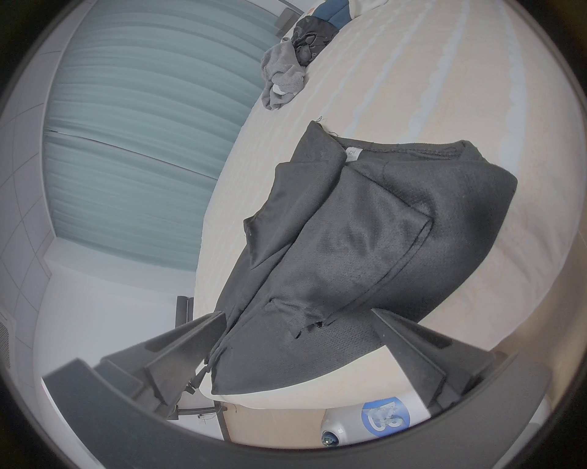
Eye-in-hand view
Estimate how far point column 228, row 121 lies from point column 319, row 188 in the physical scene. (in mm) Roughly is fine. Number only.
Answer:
1579
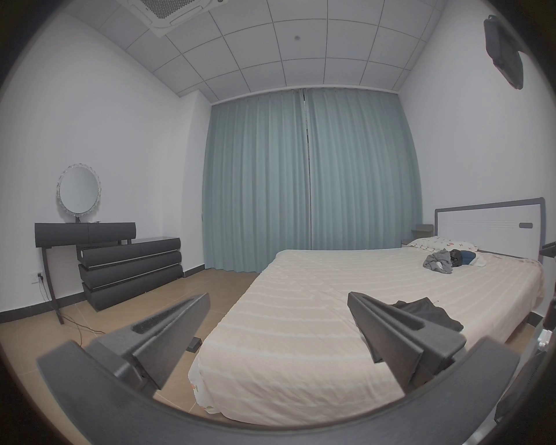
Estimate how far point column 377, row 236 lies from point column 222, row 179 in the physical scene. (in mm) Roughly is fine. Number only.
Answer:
2351
